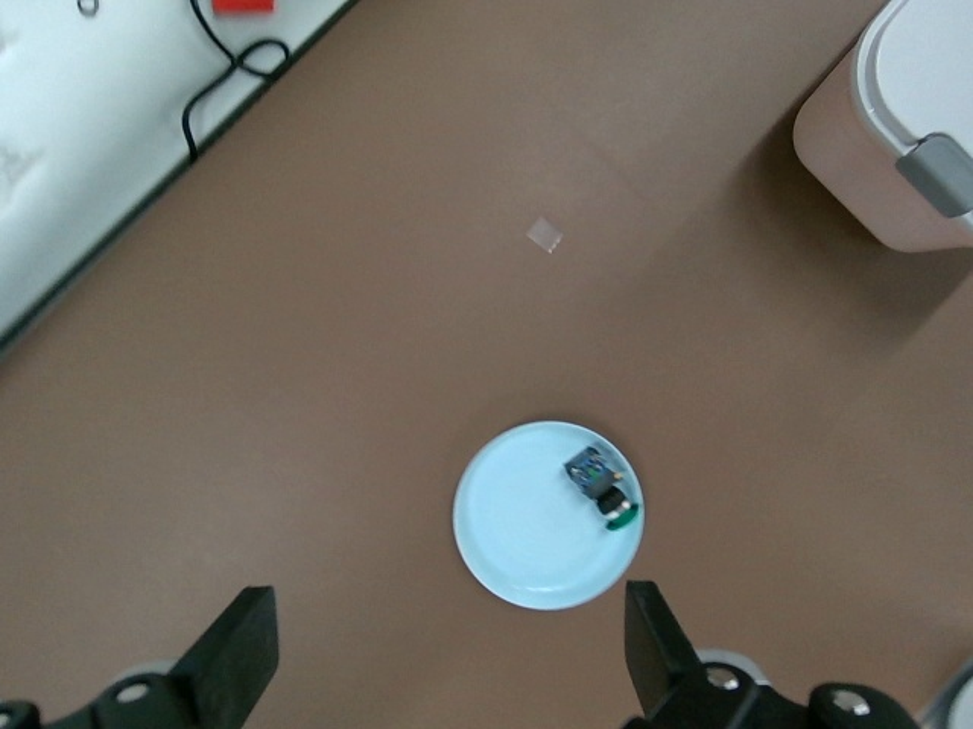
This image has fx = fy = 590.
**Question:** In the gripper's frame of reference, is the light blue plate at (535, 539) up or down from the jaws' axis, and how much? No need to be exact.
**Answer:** Shift 0.14 m down.

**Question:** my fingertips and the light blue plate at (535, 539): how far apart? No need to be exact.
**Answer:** 0.43 m, roughly.

